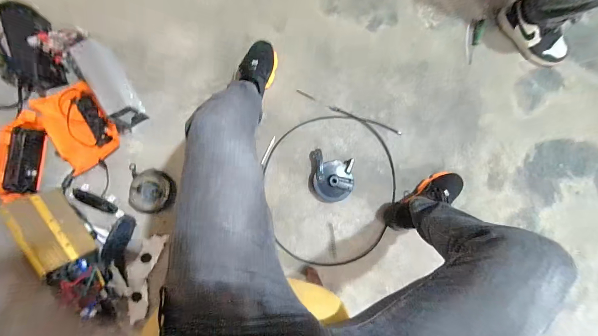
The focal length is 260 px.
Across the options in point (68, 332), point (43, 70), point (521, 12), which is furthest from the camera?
point (521, 12)

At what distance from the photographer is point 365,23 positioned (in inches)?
34.56

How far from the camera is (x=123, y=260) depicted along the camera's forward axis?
0.736 metres

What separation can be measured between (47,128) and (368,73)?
0.982m

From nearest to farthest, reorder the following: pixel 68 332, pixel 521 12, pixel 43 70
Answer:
1. pixel 68 332
2. pixel 43 70
3. pixel 521 12

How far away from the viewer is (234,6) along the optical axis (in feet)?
2.706

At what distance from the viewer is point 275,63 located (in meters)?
0.807

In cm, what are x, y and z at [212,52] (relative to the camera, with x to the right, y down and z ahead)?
(-27.4, -36.6, 81.1)

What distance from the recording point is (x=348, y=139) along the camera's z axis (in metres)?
0.848

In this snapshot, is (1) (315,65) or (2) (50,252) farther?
(1) (315,65)

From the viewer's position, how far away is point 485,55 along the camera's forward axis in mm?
879

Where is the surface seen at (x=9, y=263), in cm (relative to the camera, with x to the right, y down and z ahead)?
(-65.5, 21.6, 58.0)

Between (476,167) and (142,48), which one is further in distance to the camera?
(476,167)

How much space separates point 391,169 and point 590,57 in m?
1.022

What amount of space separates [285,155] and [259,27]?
0.425 metres

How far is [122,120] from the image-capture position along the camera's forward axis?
0.709 meters

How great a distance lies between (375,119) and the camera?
0.870m

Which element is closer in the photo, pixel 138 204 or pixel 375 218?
pixel 138 204

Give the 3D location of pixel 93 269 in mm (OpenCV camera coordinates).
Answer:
(-547, 270, 685)

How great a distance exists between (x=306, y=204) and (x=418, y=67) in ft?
2.011

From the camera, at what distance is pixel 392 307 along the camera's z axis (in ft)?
1.296

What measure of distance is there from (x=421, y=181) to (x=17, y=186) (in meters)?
1.172

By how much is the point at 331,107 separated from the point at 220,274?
65.3cm
